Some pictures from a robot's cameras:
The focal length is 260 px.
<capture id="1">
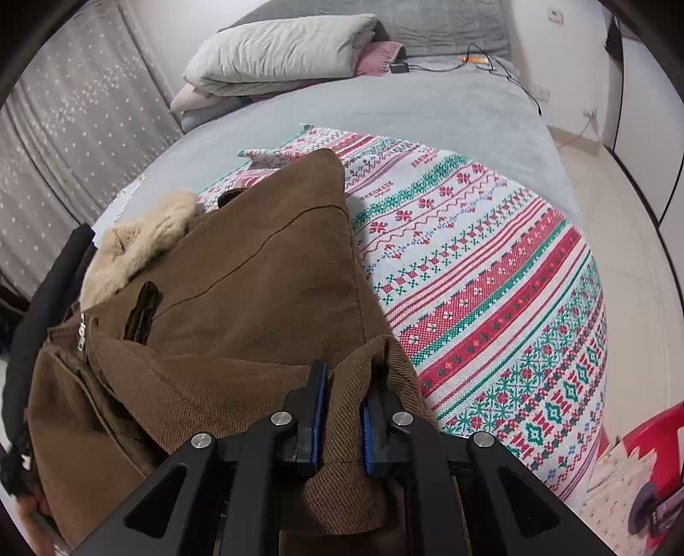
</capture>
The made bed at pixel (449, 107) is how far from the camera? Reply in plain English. Maybe 38.3 cm.
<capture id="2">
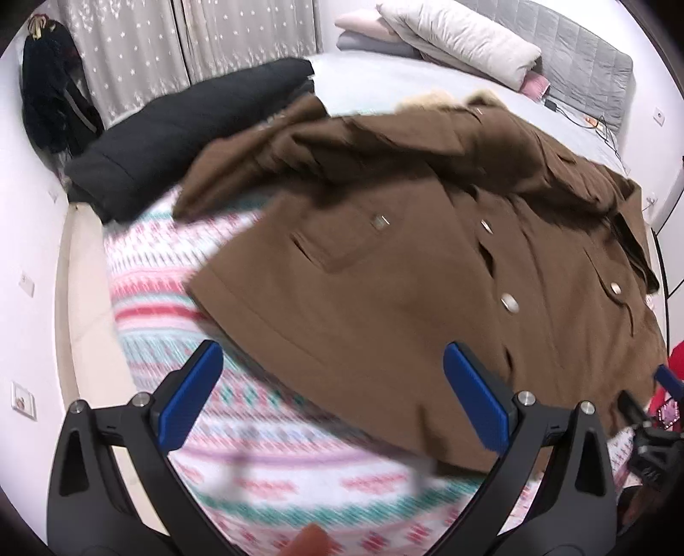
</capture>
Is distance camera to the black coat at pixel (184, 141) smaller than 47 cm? yes
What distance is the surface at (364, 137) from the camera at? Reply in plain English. Roughly 22.3 cm from the viewpoint.
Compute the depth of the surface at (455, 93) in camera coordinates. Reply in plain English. Looks like 65.5 cm.
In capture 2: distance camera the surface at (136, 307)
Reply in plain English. Roughly 20.3 cm from the viewpoint.
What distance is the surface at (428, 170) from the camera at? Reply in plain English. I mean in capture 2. It's roughly 25.0 cm from the lens.
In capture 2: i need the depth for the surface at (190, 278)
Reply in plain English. It's about 18.0 cm away.
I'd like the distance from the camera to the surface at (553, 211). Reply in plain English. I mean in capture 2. About 26.1 cm.
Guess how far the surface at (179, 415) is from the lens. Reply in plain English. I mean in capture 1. 10.7 cm or so.
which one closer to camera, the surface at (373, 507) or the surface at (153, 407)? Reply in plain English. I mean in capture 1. The surface at (373, 507) is closer.
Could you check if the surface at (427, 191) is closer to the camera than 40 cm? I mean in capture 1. yes
